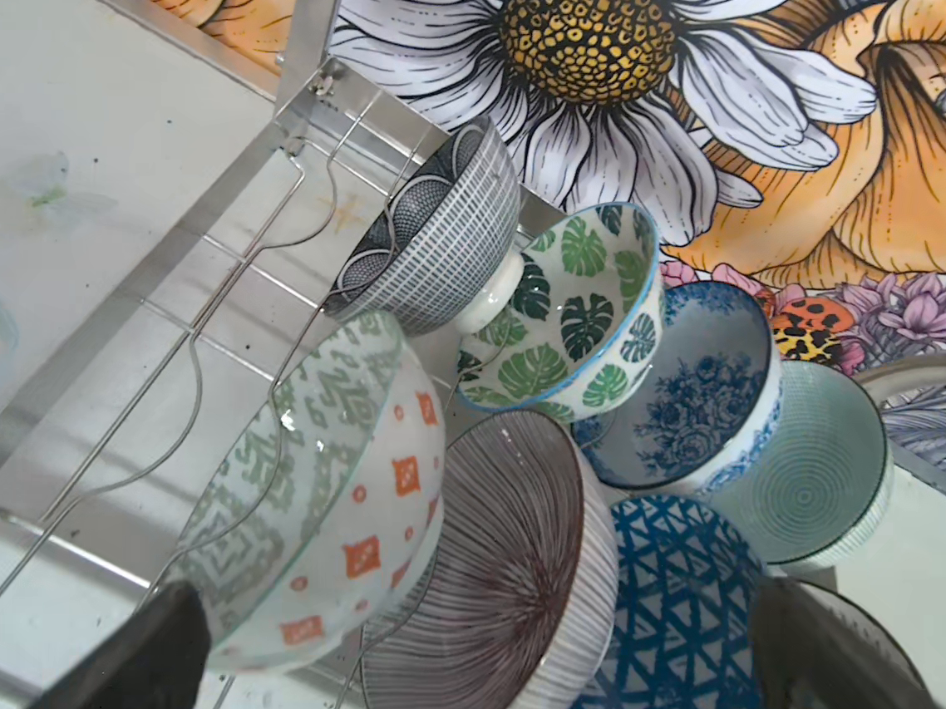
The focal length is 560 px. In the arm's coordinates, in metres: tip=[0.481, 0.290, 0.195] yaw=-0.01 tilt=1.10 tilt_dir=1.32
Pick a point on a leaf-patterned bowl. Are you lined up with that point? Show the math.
Leaf-patterned bowl: pixel (564, 351)
Where the gripper would land, going straight down: (358, 638)
Error right in the image ≈ 0.121 m
Error up in the image ≈ 0.135 m
Image right, in the arm's axes = (cos(yaw), sin(yaw)) = (cos(-0.01), sin(-0.01)) = (1.000, -0.010)
Image up, in the arm's axes = (-sin(yaw), cos(yaw)) = (0.010, 1.000)
Move = error right × image right + error up × image up = 0.121 × (1.000, -0.010) + 0.135 × (0.010, 1.000) = (0.122, 0.134) m
New position = tip + move = (0.481, 0.290) + (0.122, 0.134) = (0.603, 0.424) m
Length of the move = √(0.122² + 0.134²) = 0.181 m
Lined up (within 0.02 m)? 0.181 ≥ 0.02, so no
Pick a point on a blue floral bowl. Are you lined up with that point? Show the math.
Blue floral bowl: pixel (686, 437)
Where the gripper would land, going straight down: (358, 638)
Error right in the image ≈ 0.191 m
Error up in the image ≈ 0.096 m
Image right, in the arm's axes = (cos(yaw), sin(yaw)) = (cos(-0.01), sin(-0.01)) = (1.000, -0.010)
Image up, in the arm's axes = (-sin(yaw), cos(yaw)) = (0.010, 1.000)
Move = error right × image right + error up × image up = 0.191 × (1.000, -0.010) + 0.096 × (0.010, 1.000) = (0.192, 0.094) m
New position = tip + move = (0.481, 0.290) + (0.192, 0.094) = (0.673, 0.384) m
Length of the move = √(0.192² + 0.094²) = 0.214 m
Lined up (within 0.02 m)? 0.214 ≥ 0.02, so no
